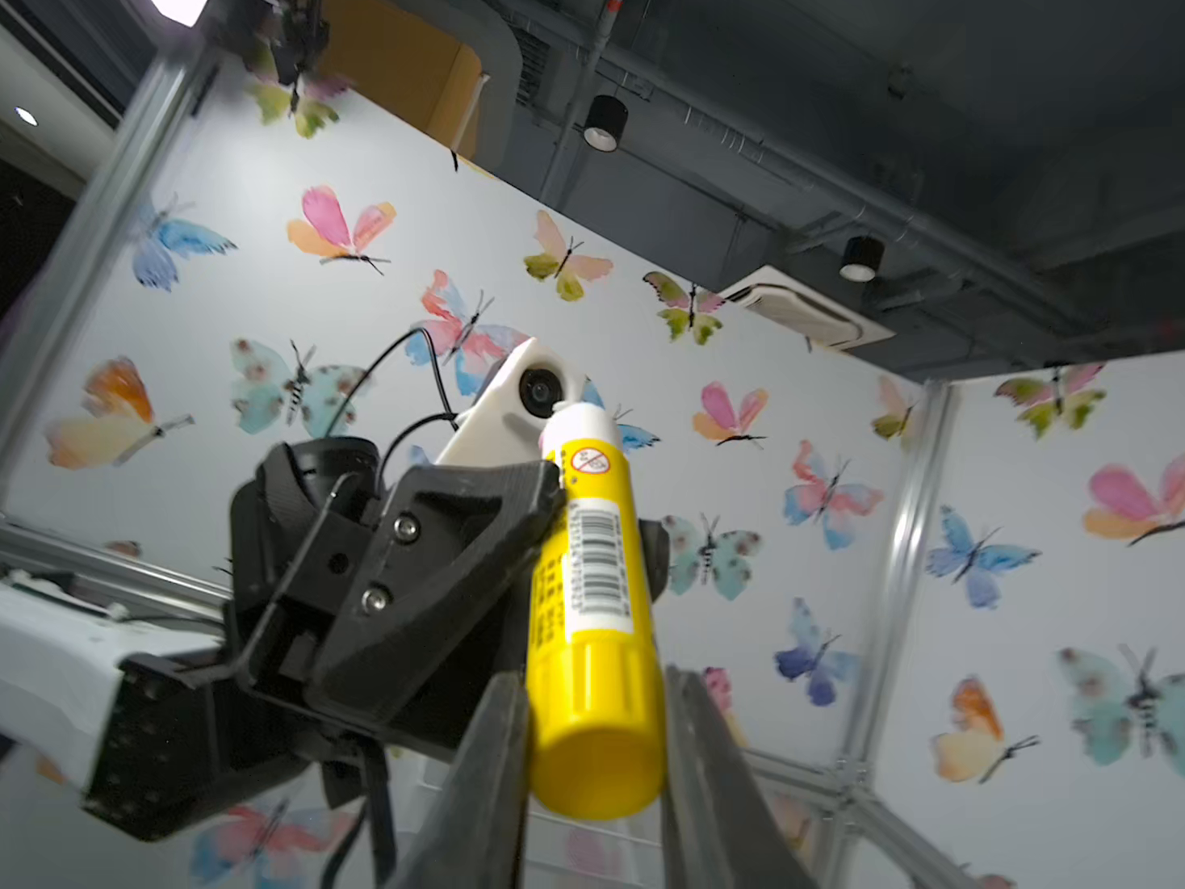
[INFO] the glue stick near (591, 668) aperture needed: 2.2 centimeters
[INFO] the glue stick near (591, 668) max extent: 8.9 centimeters
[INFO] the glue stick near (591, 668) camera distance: 8.5 centimeters
